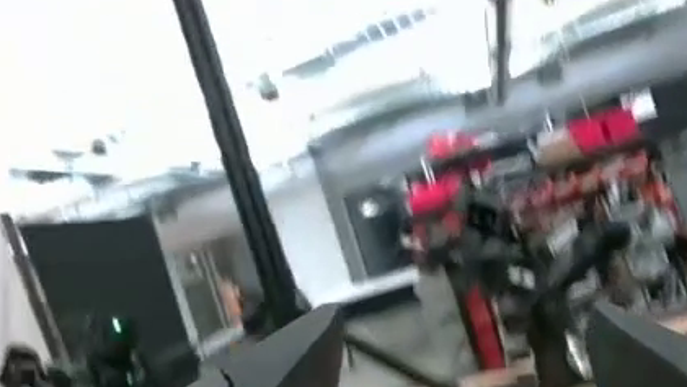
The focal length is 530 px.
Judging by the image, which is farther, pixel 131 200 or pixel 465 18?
pixel 131 200

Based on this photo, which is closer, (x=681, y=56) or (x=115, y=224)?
(x=115, y=224)

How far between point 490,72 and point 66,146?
3731 millimetres

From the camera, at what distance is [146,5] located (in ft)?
12.09

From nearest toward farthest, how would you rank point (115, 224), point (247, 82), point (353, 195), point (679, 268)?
point (679, 268) < point (115, 224) < point (247, 82) < point (353, 195)

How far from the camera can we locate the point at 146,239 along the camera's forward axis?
3.36 metres

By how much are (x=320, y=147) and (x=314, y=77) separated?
76.4 centimetres

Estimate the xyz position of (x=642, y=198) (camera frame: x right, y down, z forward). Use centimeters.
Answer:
(127.3, 1.7, 210.6)

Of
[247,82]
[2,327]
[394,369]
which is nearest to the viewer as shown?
[394,369]

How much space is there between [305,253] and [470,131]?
2027 millimetres

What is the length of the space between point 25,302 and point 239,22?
8.094ft

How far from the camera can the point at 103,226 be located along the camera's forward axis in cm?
309.6

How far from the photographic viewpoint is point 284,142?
5450 millimetres

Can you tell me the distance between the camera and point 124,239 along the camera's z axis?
3192mm

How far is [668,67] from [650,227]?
10.265ft

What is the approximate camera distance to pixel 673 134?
14.415 ft

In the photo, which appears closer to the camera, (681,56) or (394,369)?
(394,369)

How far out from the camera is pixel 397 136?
5.13 m

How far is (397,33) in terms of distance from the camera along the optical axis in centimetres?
447.9

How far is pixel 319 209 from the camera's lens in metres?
5.35

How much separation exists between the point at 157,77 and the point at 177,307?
1871mm

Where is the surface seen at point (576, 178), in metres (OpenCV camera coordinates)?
(1.023, -0.067, 2.210)

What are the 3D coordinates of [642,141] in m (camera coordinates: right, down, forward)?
(1.297, -0.231, 2.162)
